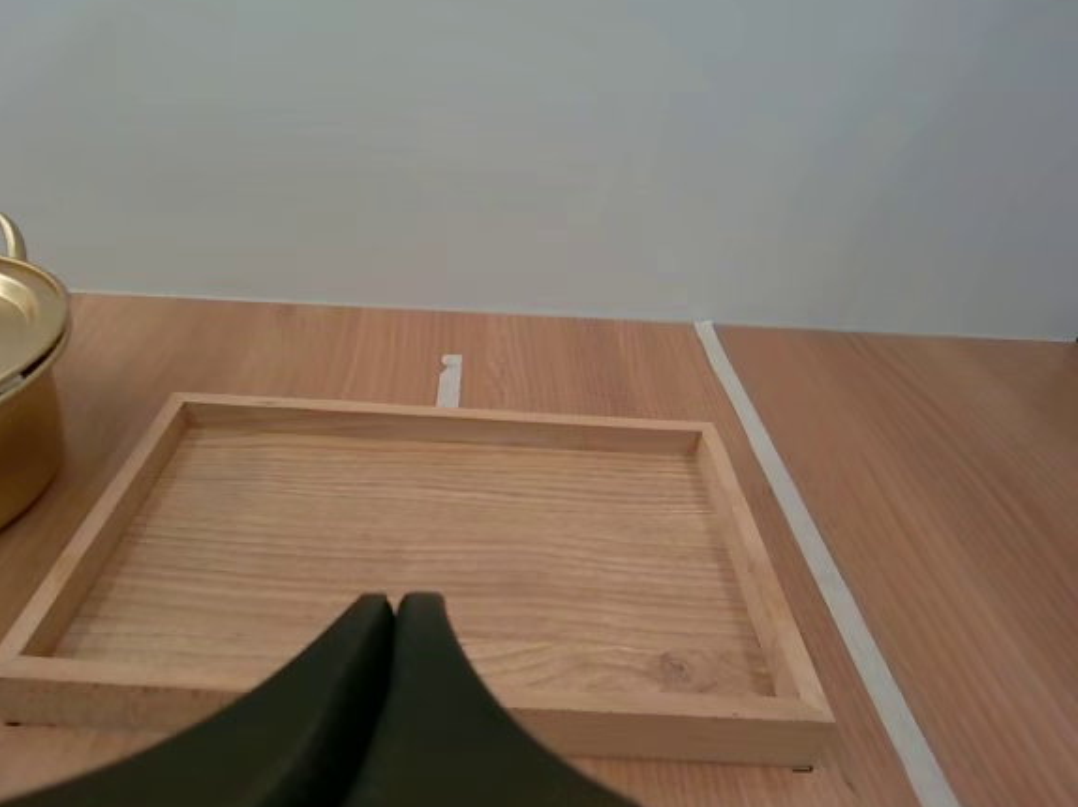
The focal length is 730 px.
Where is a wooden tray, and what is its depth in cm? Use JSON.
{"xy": [592, 548], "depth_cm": 29.6}
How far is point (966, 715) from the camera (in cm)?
24.9
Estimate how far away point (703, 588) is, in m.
0.28
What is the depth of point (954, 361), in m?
0.46
